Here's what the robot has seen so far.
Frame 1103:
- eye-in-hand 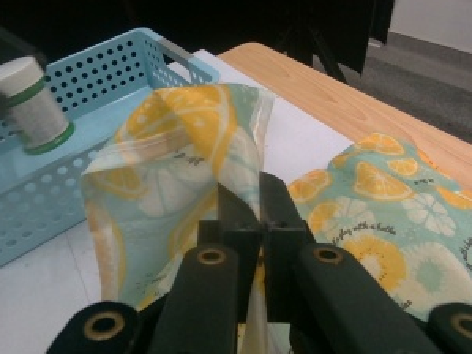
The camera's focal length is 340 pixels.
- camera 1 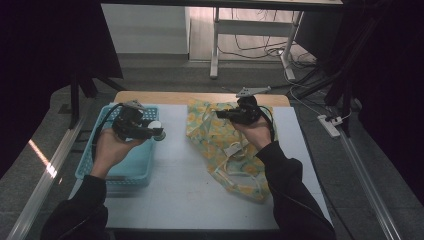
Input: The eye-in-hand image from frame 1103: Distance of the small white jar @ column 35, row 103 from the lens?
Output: 8.3 in.
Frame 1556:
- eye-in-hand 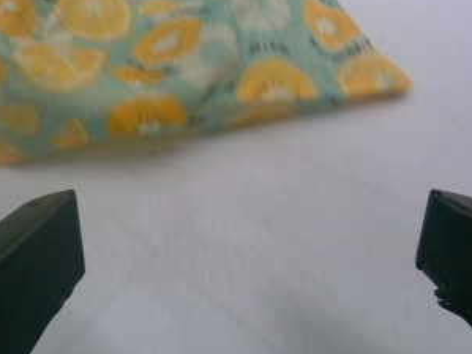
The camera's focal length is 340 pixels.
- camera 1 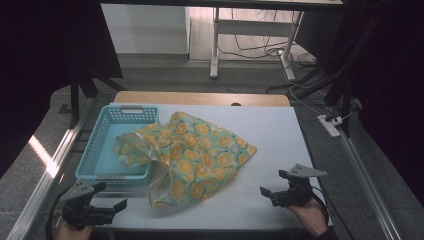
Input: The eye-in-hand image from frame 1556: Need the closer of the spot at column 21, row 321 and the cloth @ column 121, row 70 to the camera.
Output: The spot at column 21, row 321.
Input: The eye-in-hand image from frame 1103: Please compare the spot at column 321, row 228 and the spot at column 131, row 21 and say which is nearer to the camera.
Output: The spot at column 321, row 228.
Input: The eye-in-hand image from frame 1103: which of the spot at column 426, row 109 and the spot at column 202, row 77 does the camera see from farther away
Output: The spot at column 426, row 109.
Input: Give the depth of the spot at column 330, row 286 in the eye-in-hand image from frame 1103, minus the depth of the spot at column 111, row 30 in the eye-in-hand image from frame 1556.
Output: -6.2 in.
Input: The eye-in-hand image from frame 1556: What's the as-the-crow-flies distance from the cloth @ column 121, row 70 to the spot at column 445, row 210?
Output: 7.3 in.
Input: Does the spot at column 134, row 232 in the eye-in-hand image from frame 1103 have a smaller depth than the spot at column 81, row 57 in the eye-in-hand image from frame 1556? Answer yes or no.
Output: Yes.
